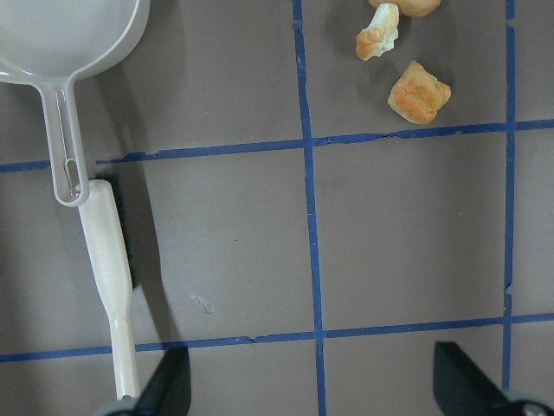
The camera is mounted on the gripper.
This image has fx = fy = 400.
viewer distance to point x=54, y=253: 492 mm
point x=434, y=191 z-depth: 478 mm
measured depth of point x=208, y=74: 458 mm
Euclidean distance point x=208, y=74 to point x=150, y=294: 273 mm
point x=76, y=237 depth from viewpoint: 488 mm
